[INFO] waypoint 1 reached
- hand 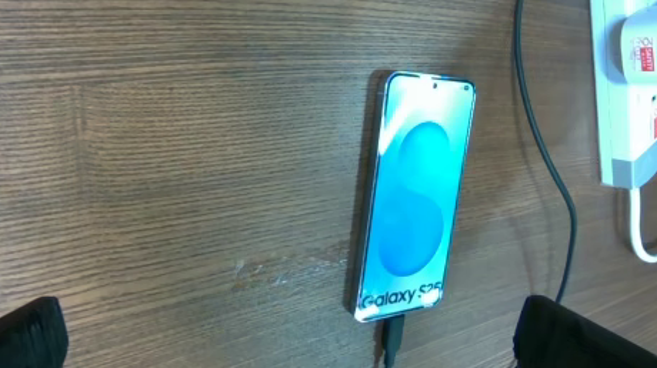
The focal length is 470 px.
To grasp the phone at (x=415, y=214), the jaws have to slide right.
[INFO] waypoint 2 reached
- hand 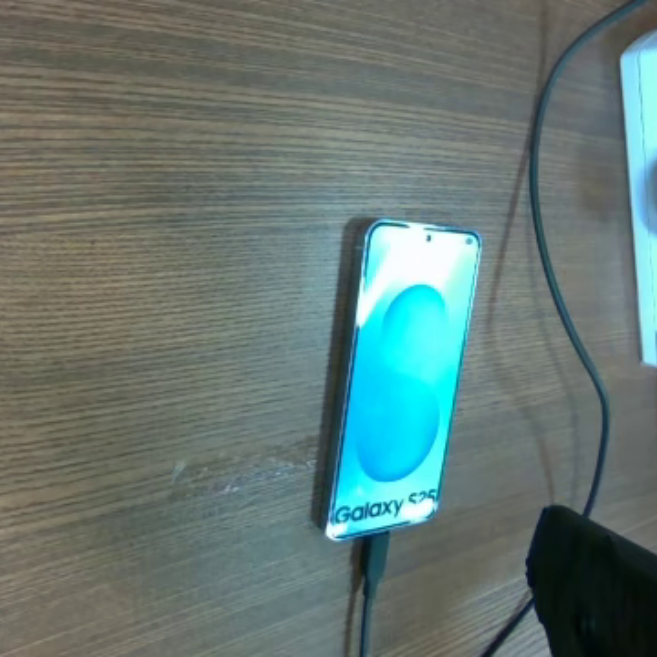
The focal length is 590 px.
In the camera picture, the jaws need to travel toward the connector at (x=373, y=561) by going down.
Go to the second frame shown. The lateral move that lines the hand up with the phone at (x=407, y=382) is seven centimetres to the right.
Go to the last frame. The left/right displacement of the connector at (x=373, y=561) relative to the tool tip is six centimetres to the right.
